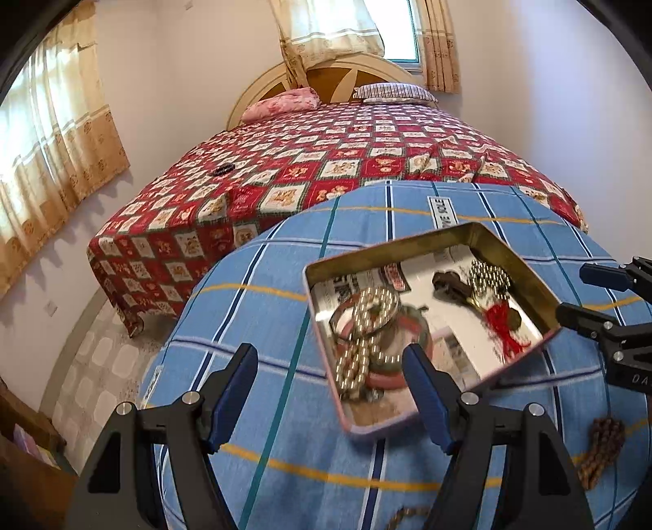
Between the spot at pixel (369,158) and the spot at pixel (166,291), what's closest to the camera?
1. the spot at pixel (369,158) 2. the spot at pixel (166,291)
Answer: 1
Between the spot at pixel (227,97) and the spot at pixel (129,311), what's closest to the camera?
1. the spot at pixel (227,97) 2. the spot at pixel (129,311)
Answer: 2
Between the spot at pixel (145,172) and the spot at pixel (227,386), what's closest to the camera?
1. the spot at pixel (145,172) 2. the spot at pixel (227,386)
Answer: 2
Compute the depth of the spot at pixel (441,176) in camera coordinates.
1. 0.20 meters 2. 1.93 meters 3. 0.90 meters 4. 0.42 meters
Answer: 4
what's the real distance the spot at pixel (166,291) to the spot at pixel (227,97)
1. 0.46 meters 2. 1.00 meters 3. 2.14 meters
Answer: 3
